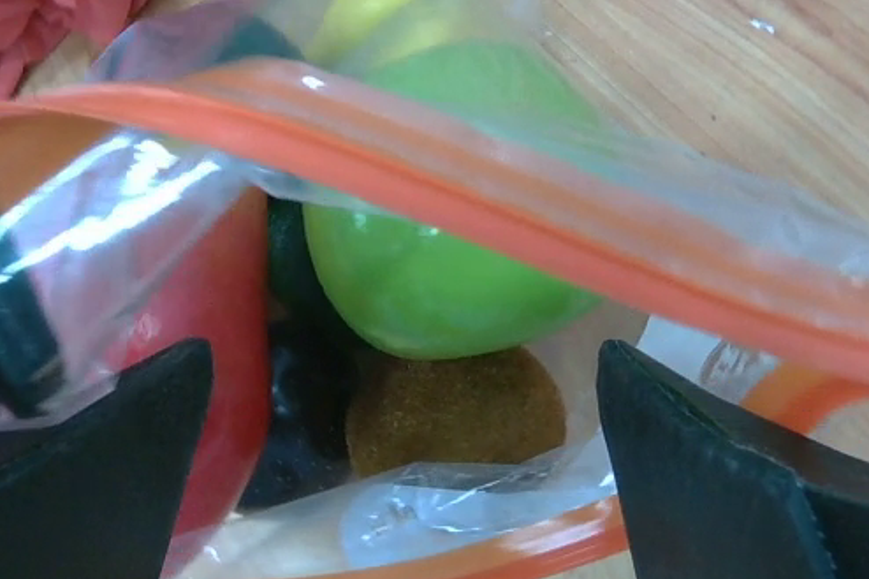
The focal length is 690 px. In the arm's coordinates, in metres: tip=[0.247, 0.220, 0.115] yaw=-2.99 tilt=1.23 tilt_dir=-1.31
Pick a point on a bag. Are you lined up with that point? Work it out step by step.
Bag: at (481, 219)
Going straight down, the gripper lands at: (458, 391)
Gap right in the picture ≈ 0.032 m
Gap up in the picture ≈ 0.002 m
Picture right, in the arm's axes = (cos(yaw), sin(yaw)) = (cos(-2.99), sin(-2.99)) = (-0.989, -0.151)
Picture up, in the arm's axes = (-sin(yaw), cos(yaw)) = (0.151, -0.989)
Move = gap right * picture right + gap up * picture up = 0.032 * (-0.989, -0.151) + 0.002 * (0.151, -0.989) = (-0.031, -0.007) m
Goal = tip + move = (0.247, 0.220) + (-0.031, -0.007) = (0.216, 0.213) m
Length of the move = sqrt((-0.031)^2 + (-0.007)^2) = 0.032 m
Lined up (within 0.02 m)? 0.032 >= 0.02, so no
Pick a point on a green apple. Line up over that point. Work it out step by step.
Green apple: at (423, 293)
Going straight down, the gripper lands at: (458, 391)
Gap right in the picture ≈ 0.006 m (as if seen from straight overhead; perspective puts the point's pixel left of the landing spot)
Gap up in the picture ≈ 0.013 m
Picture right, in the arm's axes = (cos(yaw), sin(yaw)) = (cos(-2.99), sin(-2.99)) = (-0.989, -0.151)
Picture up, in the arm's axes = (-sin(yaw), cos(yaw)) = (0.151, -0.989)
Move = gap right * picture right + gap up * picture up = 0.006 * (-0.989, -0.151) + 0.013 * (0.151, -0.989) = (-0.004, -0.014) m
Goal = tip + move = (0.247, 0.220) + (-0.004, -0.014) = (0.243, 0.206) m
Length of the move = sqrt((-0.004)^2 + (-0.014)^2) = 0.015 m
Lined up to begin with (within 0.02 m)? 0.015 < 0.02, so yes
